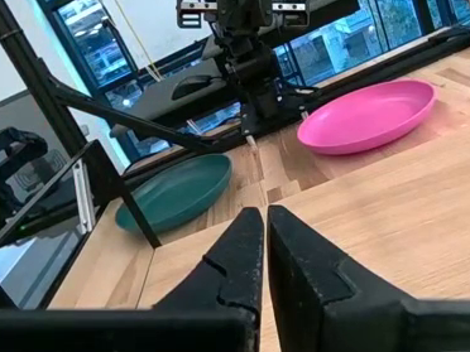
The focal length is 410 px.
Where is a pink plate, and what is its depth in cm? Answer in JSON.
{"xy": [365, 119], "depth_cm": 62.4}
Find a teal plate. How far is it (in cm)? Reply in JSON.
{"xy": [181, 192], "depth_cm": 68.3}
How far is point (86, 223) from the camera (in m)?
0.737
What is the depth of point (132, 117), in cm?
78.3
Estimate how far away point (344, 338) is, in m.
0.052
